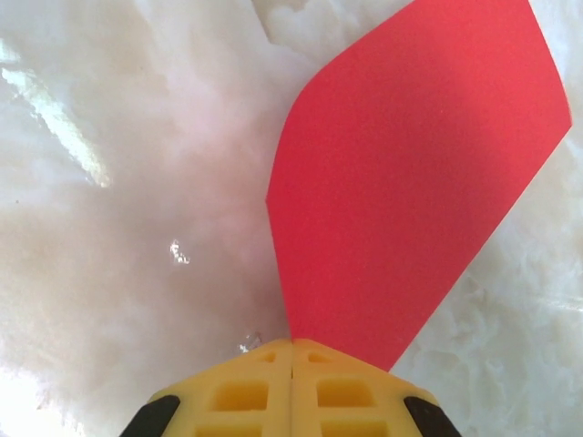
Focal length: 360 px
Using the gripper's own axes, the move from the fingertips to the red paper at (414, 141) is 1.9 inches right, 1.5 inches up and 3.0 inches forward.
